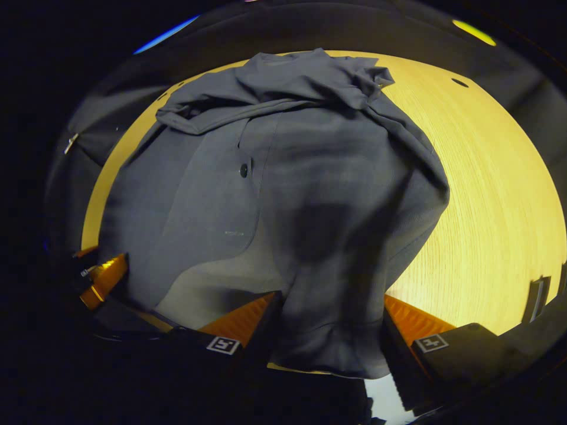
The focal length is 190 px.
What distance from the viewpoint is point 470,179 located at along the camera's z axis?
0.133m

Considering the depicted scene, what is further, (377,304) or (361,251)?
(361,251)

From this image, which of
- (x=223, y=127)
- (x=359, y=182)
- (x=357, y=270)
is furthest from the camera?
(x=223, y=127)

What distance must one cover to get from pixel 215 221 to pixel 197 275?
0.062 m

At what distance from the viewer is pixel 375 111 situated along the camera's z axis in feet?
0.599

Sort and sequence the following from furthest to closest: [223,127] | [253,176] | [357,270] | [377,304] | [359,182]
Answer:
[223,127] → [253,176] → [359,182] → [357,270] → [377,304]

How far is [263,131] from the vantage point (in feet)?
0.683

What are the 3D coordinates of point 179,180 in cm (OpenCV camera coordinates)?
(-13.3, -4.5, 21.1)

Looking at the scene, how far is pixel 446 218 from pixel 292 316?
170 millimetres

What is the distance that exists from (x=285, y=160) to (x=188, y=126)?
182 millimetres

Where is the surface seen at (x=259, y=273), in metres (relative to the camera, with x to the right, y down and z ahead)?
(-0.021, 0.056, 0.148)

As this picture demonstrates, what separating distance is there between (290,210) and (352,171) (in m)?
0.070

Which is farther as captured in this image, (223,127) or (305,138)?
(223,127)

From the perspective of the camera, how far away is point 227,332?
8.4 centimetres

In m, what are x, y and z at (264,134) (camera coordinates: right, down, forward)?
(-0.026, -0.104, 0.206)

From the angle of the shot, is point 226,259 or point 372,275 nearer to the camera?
point 372,275

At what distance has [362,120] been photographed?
187 millimetres

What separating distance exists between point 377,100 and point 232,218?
245 mm

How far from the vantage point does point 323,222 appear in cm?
15.1

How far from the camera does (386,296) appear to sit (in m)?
0.114

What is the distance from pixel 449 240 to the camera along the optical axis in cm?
12.0

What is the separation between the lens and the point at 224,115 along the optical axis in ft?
0.766

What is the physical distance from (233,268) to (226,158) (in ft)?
0.439
